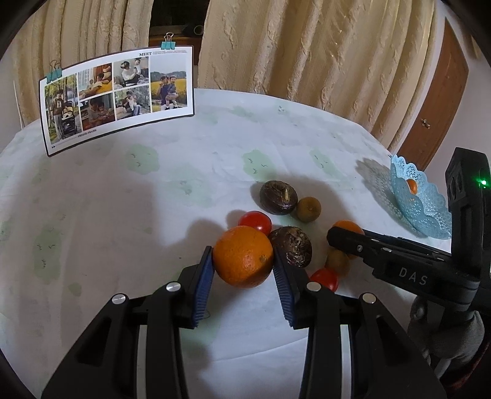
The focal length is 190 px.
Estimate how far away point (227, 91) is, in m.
0.388
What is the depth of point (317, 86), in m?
0.611
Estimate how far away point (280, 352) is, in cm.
10.3
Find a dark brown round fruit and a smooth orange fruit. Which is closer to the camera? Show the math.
Dark brown round fruit: at (290, 238), depth ≈ 14.9 cm
Smooth orange fruit: at (242, 252), depth ≈ 10.1 cm
Comparison: 10.1 < 14.9
Closer to the camera: smooth orange fruit
